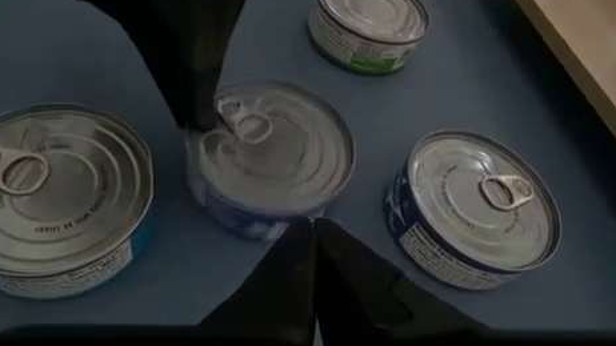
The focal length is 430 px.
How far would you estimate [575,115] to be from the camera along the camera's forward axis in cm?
35.8

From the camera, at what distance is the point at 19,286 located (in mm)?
158

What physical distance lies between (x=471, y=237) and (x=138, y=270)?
0.16 meters

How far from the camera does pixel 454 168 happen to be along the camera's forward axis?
0.24 m

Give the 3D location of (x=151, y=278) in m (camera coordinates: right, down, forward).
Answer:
(-0.072, 0.049, 0.194)

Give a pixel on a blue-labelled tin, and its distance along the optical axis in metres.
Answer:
(272, 152), 0.219 metres

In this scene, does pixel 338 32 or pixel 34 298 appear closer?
pixel 34 298

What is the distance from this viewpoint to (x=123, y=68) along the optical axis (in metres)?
0.26

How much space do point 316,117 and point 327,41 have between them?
9.3 centimetres

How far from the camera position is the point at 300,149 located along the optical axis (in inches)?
8.79

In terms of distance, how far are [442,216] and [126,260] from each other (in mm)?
152

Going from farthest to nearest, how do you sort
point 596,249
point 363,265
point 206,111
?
1. point 596,249
2. point 206,111
3. point 363,265

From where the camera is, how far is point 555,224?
0.780 feet

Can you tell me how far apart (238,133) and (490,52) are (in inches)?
10.22

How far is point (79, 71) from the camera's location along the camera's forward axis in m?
0.25

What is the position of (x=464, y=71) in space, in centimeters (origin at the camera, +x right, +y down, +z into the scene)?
(12.3, -8.1, 35.2)

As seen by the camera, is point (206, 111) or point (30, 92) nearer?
point (206, 111)

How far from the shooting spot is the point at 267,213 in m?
0.20
